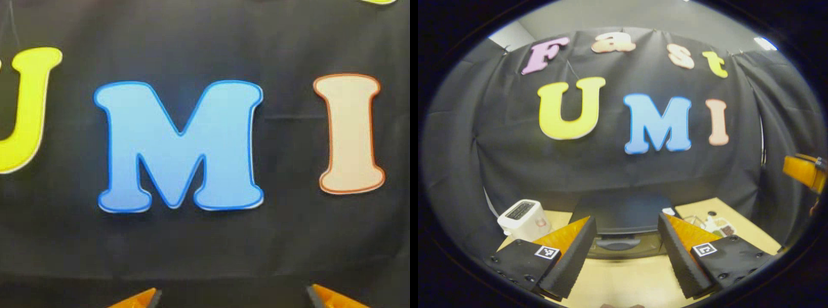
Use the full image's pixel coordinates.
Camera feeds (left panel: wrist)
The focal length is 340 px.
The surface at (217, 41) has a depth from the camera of 65.9 centimetres.
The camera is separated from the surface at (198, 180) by 66.8 centimetres.
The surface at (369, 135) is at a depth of 64.4 centimetres.
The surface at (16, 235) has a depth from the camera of 65.6 centimetres.
